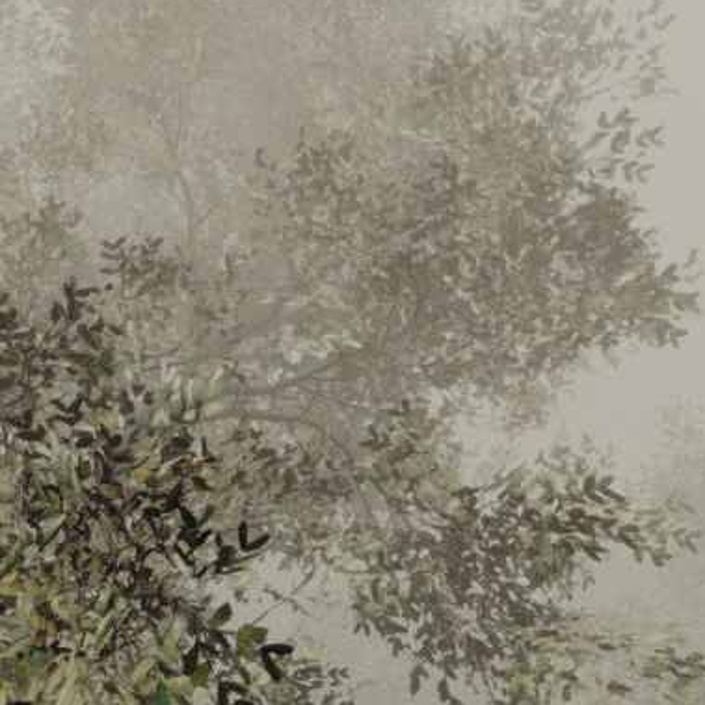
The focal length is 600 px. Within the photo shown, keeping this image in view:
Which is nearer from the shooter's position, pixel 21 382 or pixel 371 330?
pixel 21 382

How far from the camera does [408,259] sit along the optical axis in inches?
244

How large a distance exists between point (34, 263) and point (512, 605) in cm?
668

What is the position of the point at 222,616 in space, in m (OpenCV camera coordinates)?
(-0.78, 1.55, 3.42)

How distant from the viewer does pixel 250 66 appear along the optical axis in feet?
34.9

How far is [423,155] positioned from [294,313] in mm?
3022

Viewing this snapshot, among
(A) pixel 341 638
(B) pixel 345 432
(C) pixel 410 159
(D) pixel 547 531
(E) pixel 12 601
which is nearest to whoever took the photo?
(E) pixel 12 601

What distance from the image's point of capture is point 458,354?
714cm

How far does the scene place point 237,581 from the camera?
21.8 ft

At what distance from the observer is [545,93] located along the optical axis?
1030cm

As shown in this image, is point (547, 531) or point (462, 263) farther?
point (462, 263)

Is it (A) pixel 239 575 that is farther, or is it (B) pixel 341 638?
(B) pixel 341 638

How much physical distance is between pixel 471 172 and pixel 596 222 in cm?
240

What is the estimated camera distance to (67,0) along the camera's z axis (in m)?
9.11

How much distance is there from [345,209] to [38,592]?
16.8 feet

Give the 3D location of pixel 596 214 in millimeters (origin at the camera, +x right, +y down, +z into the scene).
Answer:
(2197, -1280, 5887)

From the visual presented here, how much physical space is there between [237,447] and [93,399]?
289 inches

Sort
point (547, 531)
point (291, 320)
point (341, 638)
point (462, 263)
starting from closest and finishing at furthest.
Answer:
point (547, 531) < point (462, 263) < point (291, 320) < point (341, 638)

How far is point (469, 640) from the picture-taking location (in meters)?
6.91

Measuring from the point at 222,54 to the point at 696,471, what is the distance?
1570cm

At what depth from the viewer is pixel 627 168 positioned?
667 centimetres

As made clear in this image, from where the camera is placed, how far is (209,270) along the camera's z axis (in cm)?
1157

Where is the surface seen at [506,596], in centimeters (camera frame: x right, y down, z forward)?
(159, 260, 669)
